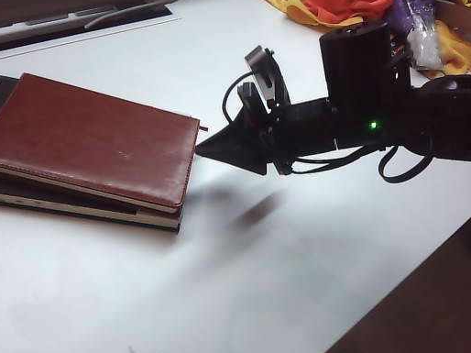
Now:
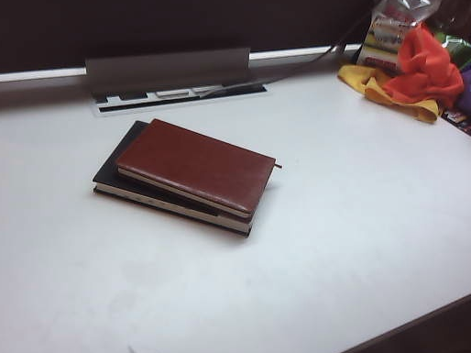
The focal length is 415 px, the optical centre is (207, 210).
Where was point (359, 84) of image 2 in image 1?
[279, 0]
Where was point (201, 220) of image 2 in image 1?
[113, 218]
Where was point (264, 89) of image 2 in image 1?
[168, 11]
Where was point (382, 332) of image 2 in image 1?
[345, 331]
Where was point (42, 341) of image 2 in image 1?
out of view
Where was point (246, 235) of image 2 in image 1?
[176, 230]
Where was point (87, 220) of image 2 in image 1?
out of view
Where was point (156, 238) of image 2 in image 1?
[54, 258]
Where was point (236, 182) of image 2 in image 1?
[154, 162]
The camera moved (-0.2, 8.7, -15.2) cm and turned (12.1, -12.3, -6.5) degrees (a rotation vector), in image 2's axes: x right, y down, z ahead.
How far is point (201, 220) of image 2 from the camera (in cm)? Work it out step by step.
Match in image 1: (113, 218)
Lens distortion: small
Without the rotation = (113, 218) rotated by (-12.1, 12.3, 6.5) degrees = (197, 300)
Shift in y = 300 - 220 = 80 px
Pixels from centre = 300 - 210 = 90 px
Depth = (focal length * move down - pixels from centre * move ahead) / shift = (415 * 8.7 - 90 * (-15.2)) / 80 = (3610.5 - (-1368)) / 80 = 4978.5 / 80 = 62.2 cm
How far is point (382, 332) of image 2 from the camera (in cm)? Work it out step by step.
Match in image 1: (345, 331)
Lens distortion: small
Without the rotation = (345, 331) rotated by (-12.1, 12.3, 6.5) degrees = (450, 478)
Shift in y = 478 - 332 = 146 px
Pixels from centre = 478 - 210 = 268 px
Depth = (focal length * move down - pixels from centre * move ahead) / shift = (415 * 8.7 - 268 * (-15.2)) / 146 = (3610.5 - (-4073.6)) / 146 = 7684.1 / 146 = 52.6 cm
